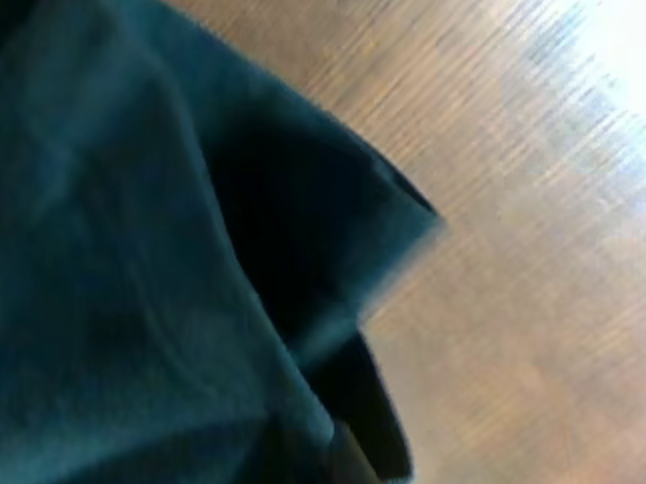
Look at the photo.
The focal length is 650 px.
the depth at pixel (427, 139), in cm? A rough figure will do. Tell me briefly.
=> Pixel (427, 139) is at a depth of 16 centimeters.
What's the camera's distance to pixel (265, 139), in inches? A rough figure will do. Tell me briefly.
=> From the lens, pixel (265, 139) is about 6 inches away.
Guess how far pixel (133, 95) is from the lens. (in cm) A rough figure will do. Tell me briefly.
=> Pixel (133, 95) appears at a camera distance of 14 centimeters.
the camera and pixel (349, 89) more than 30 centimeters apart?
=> No
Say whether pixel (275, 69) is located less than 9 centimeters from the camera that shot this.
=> No
